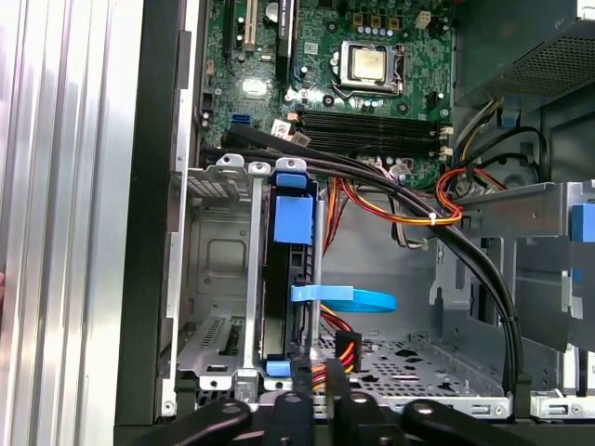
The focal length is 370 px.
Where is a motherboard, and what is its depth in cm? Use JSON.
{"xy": [354, 72], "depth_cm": 35.4}
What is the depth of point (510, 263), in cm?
26.7
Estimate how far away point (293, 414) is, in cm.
10.2
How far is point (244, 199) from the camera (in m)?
0.345
